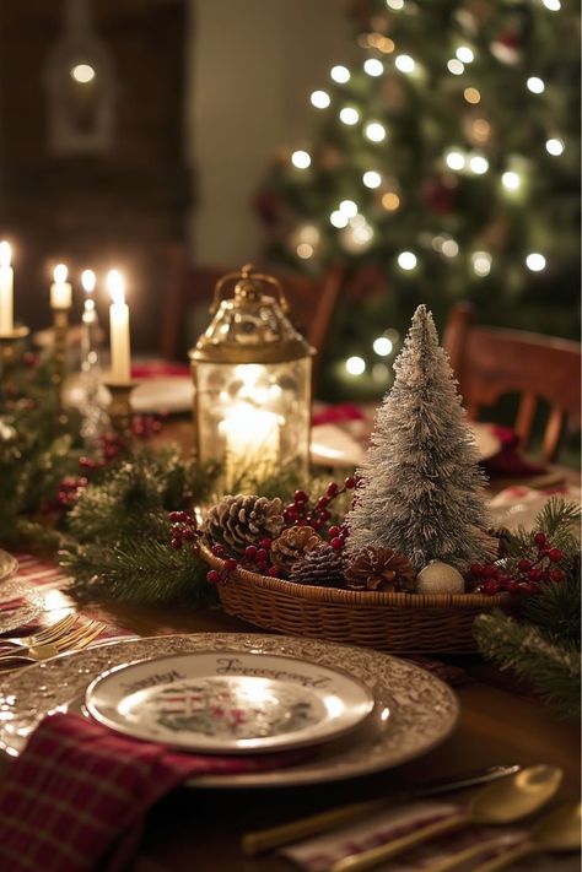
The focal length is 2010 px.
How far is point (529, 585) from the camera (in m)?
1.684
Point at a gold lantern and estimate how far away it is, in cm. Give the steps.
Location: (251, 383)
Edge pixels: (248, 265), (256, 481)
Size in the image = sqrt((256 - 248)^2 + (481 - 265)^2) = 216 px
Actual size: about 22.5 cm
Distance = focal length * actual size / size in the image = 2010 * 22.5 / 216 = 209.4 cm
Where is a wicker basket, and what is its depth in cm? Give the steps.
Location: (355, 613)
Edge pixels: (220, 596), (505, 606)
Size in the image = sqrt((505 - 220)^2 + (606 - 596)^2) = 285 px
Actual size: about 24.1 cm
Distance = focal length * actual size / size in the image = 2010 * 24.1 / 285 = 170.0 cm
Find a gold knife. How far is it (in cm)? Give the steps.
Location: (361, 810)
Edge pixels: (243, 846), (518, 765)
Size in the image = sqrt((518 - 243)^2 + (846 - 765)^2) = 287 px
Actual size: about 20.2 cm
Distance = focal length * actual size / size in the image = 2010 * 20.2 / 287 = 141.5 cm
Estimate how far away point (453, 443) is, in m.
1.753
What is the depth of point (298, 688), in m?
1.568
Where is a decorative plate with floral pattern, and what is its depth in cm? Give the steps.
Location: (230, 700)
Edge pixels: (85, 700), (372, 705)
Size in the image = sqrt((372 - 85)^2 + (705 - 700)^2) = 287 px
Actual size: about 22.1 cm
Distance = focal length * actual size / size in the image = 2010 * 22.1 / 287 = 154.8 cm
